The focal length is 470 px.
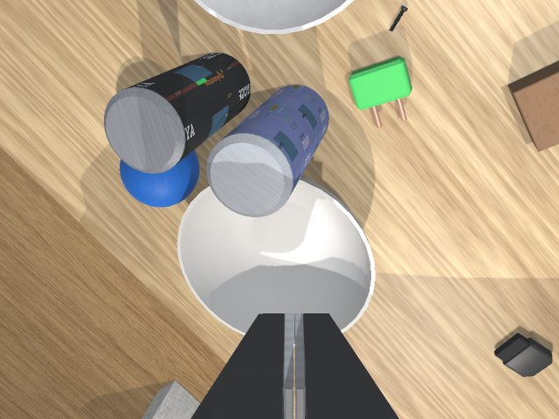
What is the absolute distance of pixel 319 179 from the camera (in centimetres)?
40.8

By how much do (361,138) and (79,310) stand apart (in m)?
1.462

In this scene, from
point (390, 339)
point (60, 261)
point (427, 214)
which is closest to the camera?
point (427, 214)

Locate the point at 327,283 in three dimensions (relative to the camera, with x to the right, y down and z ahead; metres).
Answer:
(0.045, 0.068, 0.436)

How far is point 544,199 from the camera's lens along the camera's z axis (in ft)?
1.200

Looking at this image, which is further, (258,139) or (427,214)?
(427,214)

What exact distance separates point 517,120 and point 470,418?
31.5 cm

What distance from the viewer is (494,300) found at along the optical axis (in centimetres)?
41.7

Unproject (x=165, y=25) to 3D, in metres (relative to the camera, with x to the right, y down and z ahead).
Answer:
(-0.092, -0.149, 0.382)

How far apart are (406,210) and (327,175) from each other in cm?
7.4

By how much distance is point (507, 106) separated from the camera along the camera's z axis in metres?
0.343

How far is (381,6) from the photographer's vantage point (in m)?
0.335

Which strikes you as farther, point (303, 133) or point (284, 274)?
point (284, 274)

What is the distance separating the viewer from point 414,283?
16.92 inches

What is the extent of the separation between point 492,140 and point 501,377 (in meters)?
0.240

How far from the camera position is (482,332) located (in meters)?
0.434

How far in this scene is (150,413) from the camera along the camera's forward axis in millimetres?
1523
